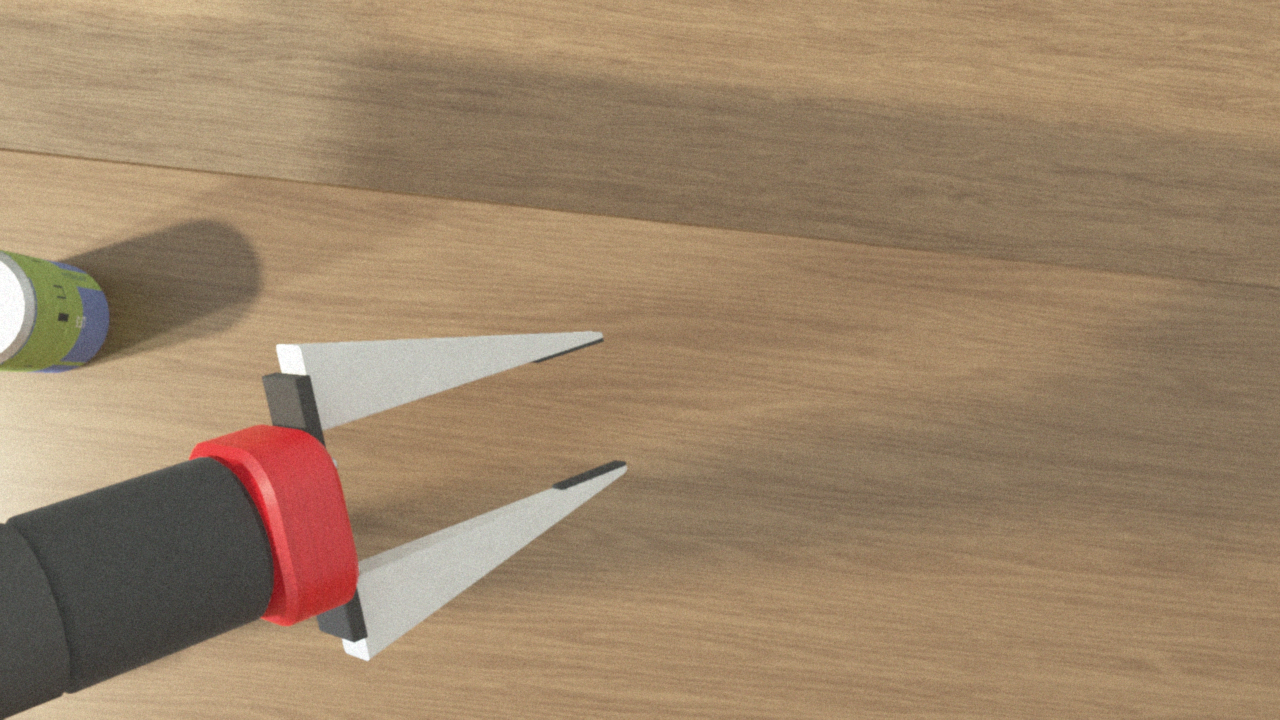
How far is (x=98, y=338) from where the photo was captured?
2.983ft

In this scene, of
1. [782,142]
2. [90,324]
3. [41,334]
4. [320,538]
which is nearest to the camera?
[320,538]

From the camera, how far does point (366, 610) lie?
19.53 inches

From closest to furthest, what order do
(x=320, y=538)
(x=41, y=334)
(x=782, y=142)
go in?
(x=320, y=538) → (x=41, y=334) → (x=782, y=142)

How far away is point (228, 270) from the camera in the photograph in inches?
36.45

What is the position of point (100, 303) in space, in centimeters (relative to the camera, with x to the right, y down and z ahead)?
(-32.0, -3.3, 90.8)

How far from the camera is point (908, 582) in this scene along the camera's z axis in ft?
3.026

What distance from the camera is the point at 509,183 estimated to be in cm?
164.4

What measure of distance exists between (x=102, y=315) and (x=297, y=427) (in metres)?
0.481

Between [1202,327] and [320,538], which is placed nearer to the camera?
[320,538]

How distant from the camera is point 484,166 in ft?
5.396

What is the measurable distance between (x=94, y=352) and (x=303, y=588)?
1.696 feet

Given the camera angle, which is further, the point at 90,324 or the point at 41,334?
the point at 90,324

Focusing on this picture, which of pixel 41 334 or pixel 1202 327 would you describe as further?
pixel 1202 327

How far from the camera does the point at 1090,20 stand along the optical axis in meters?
1.648

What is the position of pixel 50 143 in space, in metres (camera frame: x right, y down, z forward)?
(-0.632, -0.232, 1.645)

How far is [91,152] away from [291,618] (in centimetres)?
131.2

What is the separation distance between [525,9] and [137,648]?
1.299 m

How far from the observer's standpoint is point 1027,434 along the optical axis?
92.4 centimetres

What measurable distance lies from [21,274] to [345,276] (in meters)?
0.190

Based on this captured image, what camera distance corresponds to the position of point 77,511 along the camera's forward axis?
433mm

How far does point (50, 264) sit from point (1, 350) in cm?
8.2

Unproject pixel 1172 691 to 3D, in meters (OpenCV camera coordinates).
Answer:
(0.320, 0.199, 0.921)
